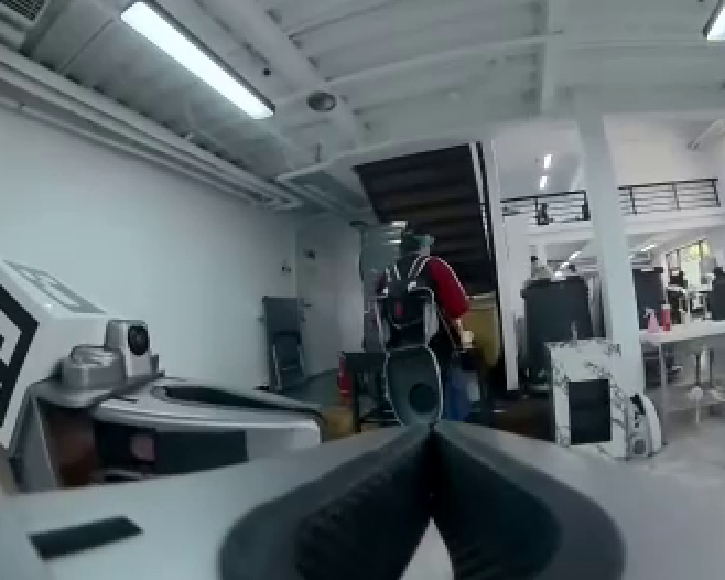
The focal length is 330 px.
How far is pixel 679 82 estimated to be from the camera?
1787mm

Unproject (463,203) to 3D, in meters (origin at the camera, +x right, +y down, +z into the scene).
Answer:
(1.211, -1.046, 3.789)

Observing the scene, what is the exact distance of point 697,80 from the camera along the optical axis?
167.9cm

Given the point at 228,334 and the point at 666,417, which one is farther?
the point at 228,334

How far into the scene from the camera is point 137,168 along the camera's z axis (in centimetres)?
276.4

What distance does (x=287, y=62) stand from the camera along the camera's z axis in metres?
2.041

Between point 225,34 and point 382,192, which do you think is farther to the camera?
point 382,192

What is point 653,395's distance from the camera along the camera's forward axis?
1.982 metres

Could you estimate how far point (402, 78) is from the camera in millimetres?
2358

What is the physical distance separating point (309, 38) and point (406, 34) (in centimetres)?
67.3

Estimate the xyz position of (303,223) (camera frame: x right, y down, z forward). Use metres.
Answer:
(-0.912, -0.984, 4.992)

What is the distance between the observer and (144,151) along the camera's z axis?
2.654 metres

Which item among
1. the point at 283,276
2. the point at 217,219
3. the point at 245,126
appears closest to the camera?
the point at 245,126

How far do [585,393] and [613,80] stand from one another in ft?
8.742

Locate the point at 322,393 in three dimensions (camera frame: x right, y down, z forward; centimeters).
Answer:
(-48.6, 122.2, 392.7)

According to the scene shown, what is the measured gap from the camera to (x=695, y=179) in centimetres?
478.9

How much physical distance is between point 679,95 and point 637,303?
202.1cm

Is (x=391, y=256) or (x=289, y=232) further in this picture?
(x=289, y=232)

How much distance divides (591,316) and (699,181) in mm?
6175

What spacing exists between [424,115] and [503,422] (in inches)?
111.57

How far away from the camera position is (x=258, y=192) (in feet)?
12.394

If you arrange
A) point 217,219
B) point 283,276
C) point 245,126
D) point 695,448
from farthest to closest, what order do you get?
point 283,276 > point 217,219 > point 245,126 > point 695,448

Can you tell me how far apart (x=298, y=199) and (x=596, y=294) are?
3602 mm
